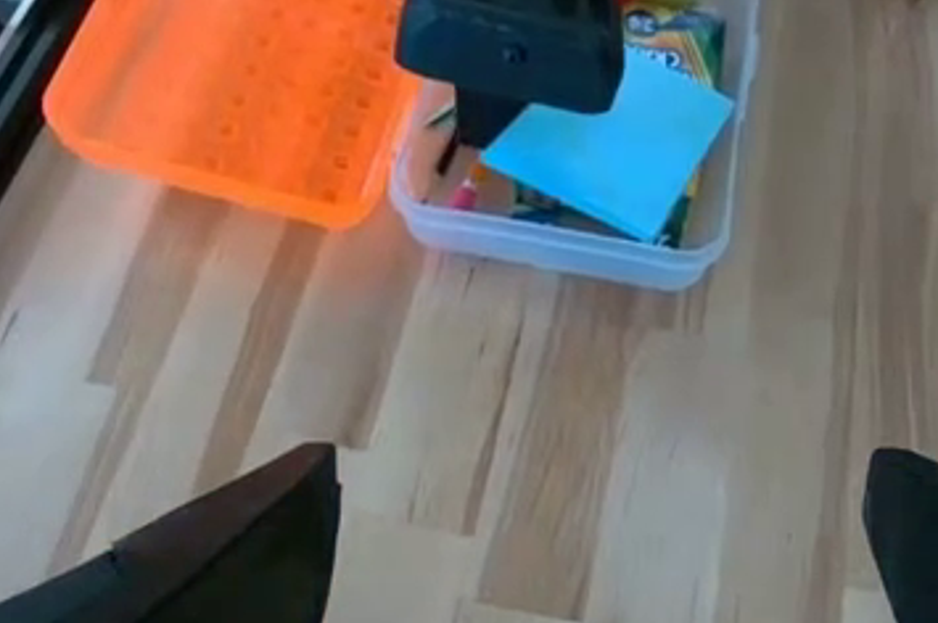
<question>From the wrist camera view, how far is the yellow crayon box at (x=677, y=43) from the fingertips? I need it in metres. Answer in a sentence.</question>
<answer>The Euclidean distance from the gripper fingertips to the yellow crayon box at (x=677, y=43) is 0.31 m.</answer>
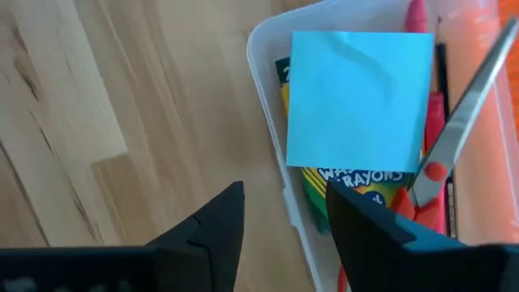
<question>From the wrist camera view, how far is the pink-red marker at (x=418, y=16) from the fingertips? I need it in metres. Answer in a sentence.</question>
<answer>The Euclidean distance from the gripper fingertips to the pink-red marker at (x=418, y=16) is 0.14 m.</answer>
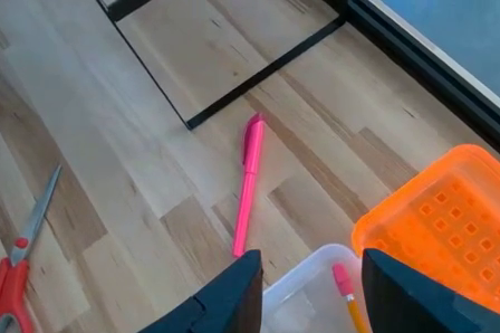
<question>From the wrist camera view, how far is the red-handled scissors at (x=2, y=278) from the fingertips? I need it in metres. Answer in a sentence.</question>
<answer>The Euclidean distance from the gripper fingertips to the red-handled scissors at (x=2, y=278) is 0.34 m.</answer>
